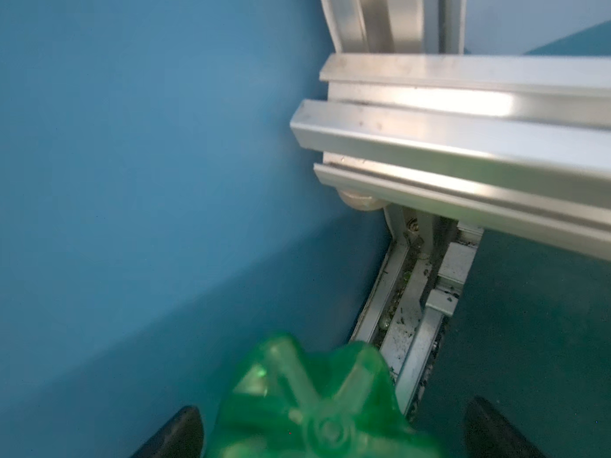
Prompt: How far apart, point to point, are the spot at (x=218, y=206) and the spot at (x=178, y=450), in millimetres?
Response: 62

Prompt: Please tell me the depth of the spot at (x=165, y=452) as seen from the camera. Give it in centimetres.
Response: 7.4

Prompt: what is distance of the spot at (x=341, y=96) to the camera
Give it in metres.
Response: 0.089

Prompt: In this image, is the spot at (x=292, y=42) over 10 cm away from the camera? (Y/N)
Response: N

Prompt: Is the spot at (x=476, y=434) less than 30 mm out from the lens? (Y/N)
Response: N

